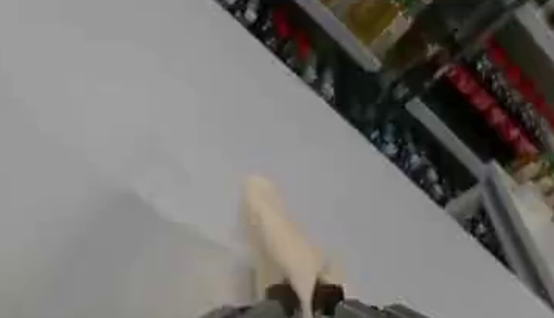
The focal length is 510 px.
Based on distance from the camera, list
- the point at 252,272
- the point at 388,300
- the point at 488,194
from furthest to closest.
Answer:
the point at 488,194 → the point at 388,300 → the point at 252,272

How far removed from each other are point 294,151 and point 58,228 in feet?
0.830

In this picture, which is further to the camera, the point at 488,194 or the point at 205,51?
the point at 488,194

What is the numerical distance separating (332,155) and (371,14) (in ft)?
2.914

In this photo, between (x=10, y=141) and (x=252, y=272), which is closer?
(x=10, y=141)

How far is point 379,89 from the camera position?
131.9 centimetres

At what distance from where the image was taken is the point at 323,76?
144.7cm

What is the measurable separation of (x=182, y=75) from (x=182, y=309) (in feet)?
0.650

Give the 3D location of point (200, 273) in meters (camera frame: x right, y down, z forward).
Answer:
(-0.039, 0.059, 0.263)

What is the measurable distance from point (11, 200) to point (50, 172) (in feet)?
0.089

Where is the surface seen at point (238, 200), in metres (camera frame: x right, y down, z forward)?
(-0.025, 0.027, 0.331)

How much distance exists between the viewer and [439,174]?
1.627 meters

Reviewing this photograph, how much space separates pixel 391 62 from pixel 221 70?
971mm

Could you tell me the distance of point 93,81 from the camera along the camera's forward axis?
0.980ft

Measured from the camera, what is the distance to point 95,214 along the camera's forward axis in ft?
0.776

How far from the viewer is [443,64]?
123.7 cm

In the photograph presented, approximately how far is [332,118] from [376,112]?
2.552 ft

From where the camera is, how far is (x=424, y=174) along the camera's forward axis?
1.538 m

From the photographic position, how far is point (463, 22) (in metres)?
1.185

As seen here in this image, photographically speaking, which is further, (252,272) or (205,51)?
(205,51)

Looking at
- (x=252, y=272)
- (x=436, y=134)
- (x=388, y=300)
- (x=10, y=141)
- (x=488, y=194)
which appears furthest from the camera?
(x=436, y=134)

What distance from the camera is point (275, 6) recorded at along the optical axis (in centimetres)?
139.6

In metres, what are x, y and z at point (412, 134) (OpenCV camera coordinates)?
(0.428, -0.078, 1.634)
